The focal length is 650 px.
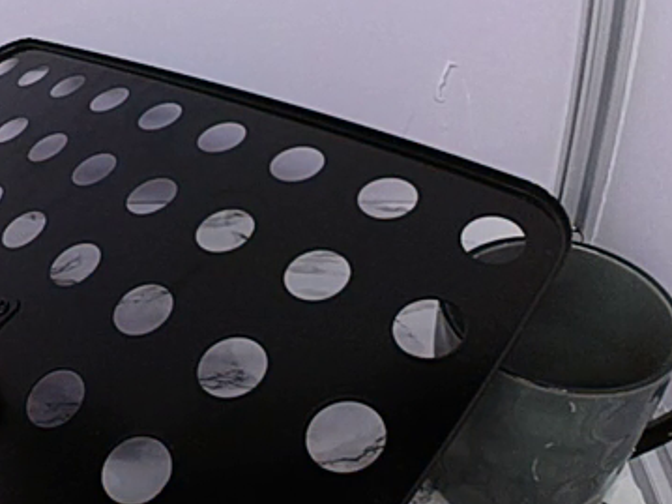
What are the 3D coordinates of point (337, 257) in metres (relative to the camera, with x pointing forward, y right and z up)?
(0.214, 0.001, -0.002)

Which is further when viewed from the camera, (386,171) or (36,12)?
(36,12)

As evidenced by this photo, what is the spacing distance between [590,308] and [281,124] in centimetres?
15.0

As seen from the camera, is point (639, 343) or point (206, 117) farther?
point (206, 117)

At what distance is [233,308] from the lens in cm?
20.7

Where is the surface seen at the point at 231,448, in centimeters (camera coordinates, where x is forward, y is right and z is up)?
(17.2, -2.8, -5.4)

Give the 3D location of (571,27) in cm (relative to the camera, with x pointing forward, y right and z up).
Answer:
(41.5, 16.7, 15.6)

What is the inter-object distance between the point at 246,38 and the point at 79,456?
1.051ft

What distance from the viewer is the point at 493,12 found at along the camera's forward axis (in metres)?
0.41

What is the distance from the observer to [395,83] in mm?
439

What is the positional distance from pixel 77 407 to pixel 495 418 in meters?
0.13

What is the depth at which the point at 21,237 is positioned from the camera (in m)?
0.25

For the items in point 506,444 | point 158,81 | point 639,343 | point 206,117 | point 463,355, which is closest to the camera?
point 463,355

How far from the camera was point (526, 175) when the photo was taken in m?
0.48

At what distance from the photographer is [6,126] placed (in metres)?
0.32

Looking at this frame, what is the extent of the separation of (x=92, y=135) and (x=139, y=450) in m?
0.18

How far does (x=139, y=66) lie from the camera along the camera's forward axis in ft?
1.10

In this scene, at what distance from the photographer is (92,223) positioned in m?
0.25

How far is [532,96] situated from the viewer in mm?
444

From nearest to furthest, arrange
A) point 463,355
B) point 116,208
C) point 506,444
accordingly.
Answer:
1. point 463,355
2. point 506,444
3. point 116,208

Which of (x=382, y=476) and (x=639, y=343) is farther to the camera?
(x=639, y=343)

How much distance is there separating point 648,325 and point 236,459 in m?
0.16

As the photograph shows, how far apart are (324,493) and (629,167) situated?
34.5 cm
